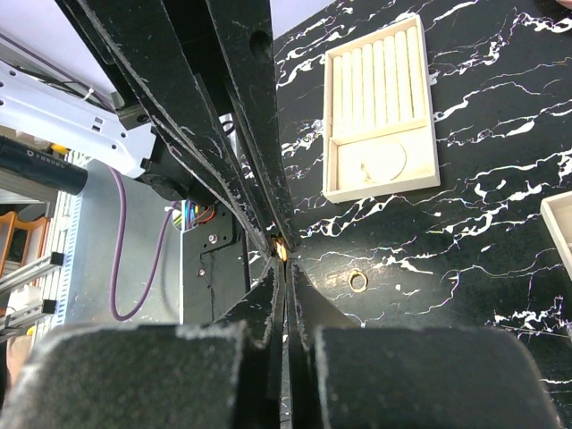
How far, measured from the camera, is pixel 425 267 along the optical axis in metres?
0.37

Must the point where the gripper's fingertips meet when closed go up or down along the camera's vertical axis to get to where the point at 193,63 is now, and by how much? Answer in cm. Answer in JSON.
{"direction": "up", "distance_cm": 7.6}

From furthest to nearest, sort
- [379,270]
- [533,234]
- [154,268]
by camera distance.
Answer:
[154,268], [379,270], [533,234]

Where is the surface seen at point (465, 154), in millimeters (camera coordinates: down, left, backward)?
(-71, -195, -385)

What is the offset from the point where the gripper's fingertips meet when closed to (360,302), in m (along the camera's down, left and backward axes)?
(0.076, -0.082, -0.248)

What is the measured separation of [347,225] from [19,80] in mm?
390

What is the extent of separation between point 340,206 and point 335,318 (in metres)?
0.37

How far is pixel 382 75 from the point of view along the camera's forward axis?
45.9cm

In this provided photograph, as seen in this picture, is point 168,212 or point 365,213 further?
point 168,212

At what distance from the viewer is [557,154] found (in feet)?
1.11

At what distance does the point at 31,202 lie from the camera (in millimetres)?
2126

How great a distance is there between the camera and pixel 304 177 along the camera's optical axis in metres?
0.49

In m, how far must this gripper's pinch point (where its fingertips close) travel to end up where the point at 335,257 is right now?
0.29

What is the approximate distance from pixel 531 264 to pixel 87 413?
381 mm

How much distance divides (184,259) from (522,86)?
0.51 m

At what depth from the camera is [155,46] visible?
0.10 m

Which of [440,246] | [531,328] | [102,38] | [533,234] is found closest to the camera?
[102,38]

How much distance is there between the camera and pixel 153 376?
3.1 centimetres

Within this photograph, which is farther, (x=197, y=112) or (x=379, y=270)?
(x=379, y=270)

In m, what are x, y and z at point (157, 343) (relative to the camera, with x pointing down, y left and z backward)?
(0.012, 0.013, -0.033)

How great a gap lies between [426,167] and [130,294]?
52.6cm

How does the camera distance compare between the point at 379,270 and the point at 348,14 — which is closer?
the point at 379,270

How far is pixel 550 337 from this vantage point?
0.982 feet

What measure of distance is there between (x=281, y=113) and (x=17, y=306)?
0.76 metres

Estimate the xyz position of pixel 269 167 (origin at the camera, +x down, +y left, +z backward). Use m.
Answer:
(-0.019, 0.007, -0.129)

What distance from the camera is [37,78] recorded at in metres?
0.40

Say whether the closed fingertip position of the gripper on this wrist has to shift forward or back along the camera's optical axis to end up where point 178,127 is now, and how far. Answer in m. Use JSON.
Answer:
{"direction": "back", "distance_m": 0.034}
